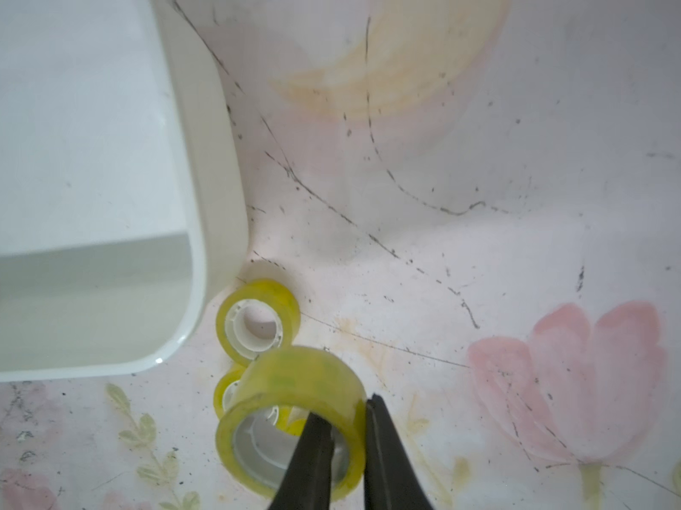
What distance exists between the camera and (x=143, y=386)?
0.208 meters

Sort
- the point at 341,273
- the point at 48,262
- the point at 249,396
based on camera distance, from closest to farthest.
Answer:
the point at 249,396 → the point at 341,273 → the point at 48,262

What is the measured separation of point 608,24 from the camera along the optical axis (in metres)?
0.128

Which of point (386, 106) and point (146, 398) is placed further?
point (146, 398)

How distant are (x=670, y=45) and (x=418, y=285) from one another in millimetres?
154

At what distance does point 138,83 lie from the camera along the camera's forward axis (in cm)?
15.9

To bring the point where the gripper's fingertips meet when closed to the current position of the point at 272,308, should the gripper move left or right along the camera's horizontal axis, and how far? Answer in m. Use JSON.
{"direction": "left", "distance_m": 0.040}

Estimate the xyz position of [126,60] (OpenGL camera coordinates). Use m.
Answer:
(-0.118, 0.100, -0.157)

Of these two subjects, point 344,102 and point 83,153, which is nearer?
point 344,102

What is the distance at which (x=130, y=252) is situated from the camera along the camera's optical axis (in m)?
0.182

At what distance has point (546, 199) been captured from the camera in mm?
147

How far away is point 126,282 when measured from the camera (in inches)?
7.38

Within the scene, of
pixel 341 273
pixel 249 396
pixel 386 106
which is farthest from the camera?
pixel 341 273

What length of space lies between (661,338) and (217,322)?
0.247 metres

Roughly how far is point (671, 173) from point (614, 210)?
28 millimetres

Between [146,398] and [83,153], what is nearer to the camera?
[83,153]

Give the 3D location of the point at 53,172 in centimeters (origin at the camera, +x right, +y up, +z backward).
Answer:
(-17.7, 4.8, -17.8)

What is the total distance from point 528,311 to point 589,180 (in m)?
0.070

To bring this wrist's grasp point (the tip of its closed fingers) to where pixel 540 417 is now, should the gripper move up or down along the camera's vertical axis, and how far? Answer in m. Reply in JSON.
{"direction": "down", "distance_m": 0.042}

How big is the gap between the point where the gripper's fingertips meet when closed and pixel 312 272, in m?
0.088

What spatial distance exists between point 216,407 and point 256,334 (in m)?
0.047

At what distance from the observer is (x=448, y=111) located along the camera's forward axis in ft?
0.473

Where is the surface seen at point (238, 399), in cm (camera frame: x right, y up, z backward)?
(-2.8, -3.7, -8.0)

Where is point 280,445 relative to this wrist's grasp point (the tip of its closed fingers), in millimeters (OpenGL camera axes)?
(-23, -13, -5)

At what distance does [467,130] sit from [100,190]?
21.6 cm

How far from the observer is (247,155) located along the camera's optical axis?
162 millimetres

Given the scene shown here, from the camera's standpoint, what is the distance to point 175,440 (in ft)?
0.705
